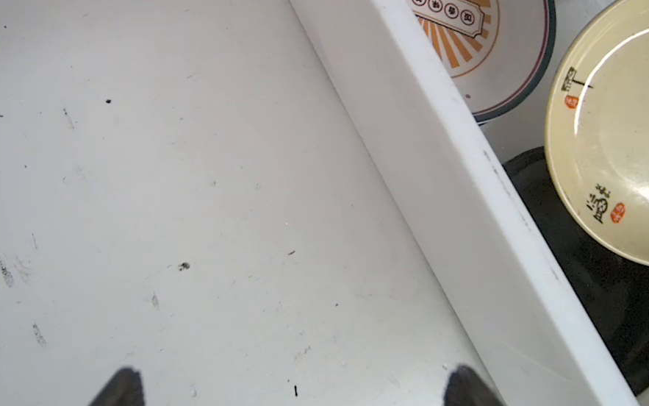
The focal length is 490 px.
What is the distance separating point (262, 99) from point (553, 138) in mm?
178

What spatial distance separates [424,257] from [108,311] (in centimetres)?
19.8

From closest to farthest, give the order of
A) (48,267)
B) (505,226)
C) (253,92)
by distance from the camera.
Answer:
(505,226) < (48,267) < (253,92)

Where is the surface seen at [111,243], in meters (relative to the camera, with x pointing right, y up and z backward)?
(-0.127, -0.021, -0.295)

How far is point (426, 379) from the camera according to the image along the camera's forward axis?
1.104 ft

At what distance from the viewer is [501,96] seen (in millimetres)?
335

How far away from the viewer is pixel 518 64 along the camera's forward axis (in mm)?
345

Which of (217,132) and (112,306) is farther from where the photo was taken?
(217,132)

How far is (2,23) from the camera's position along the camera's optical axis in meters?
0.289

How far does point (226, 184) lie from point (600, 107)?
0.743 ft

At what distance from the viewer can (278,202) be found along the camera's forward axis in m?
0.323

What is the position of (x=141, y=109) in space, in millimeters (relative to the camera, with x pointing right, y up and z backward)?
(-118, 57, -306)

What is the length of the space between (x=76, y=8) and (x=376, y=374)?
0.290 metres

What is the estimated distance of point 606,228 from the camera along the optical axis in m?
0.304

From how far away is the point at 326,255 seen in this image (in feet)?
1.074

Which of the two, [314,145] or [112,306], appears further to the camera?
[314,145]

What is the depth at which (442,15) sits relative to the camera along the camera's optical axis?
13.42 inches

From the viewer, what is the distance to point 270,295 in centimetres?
31.6

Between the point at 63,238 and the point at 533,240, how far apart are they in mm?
248

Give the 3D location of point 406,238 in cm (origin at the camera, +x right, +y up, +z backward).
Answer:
(5.3, -1.9, -34.2)

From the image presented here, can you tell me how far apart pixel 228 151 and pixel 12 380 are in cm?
16.5

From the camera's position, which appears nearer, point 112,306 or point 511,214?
point 511,214

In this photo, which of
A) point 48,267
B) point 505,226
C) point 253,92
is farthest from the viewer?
point 253,92
